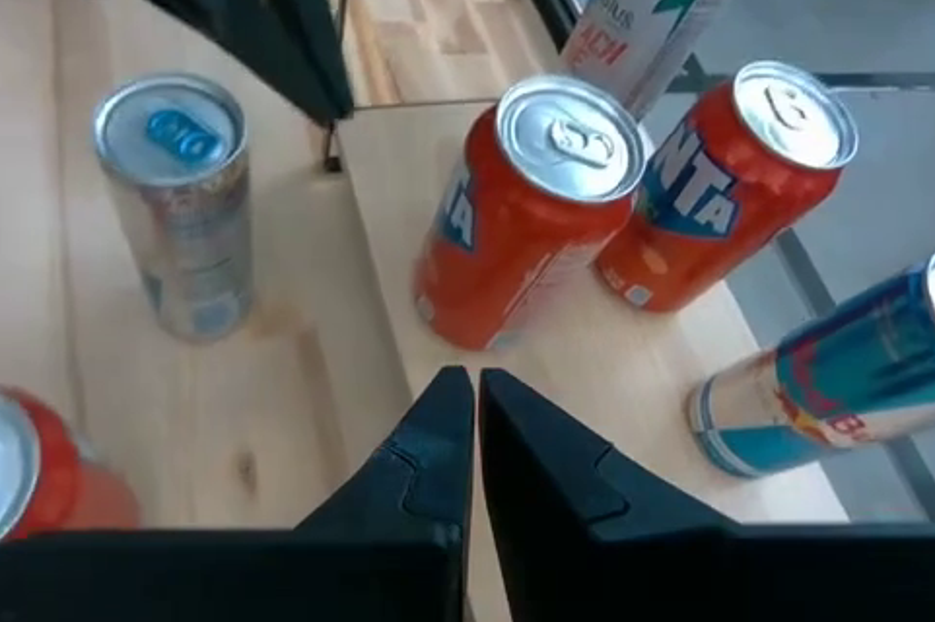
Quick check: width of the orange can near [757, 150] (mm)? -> 61mm
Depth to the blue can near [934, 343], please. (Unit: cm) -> 19.8cm
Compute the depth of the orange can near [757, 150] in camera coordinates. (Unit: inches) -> 9.3in
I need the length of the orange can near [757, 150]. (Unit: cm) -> 12.6cm
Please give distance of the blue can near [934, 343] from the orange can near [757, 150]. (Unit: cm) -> 8.8cm
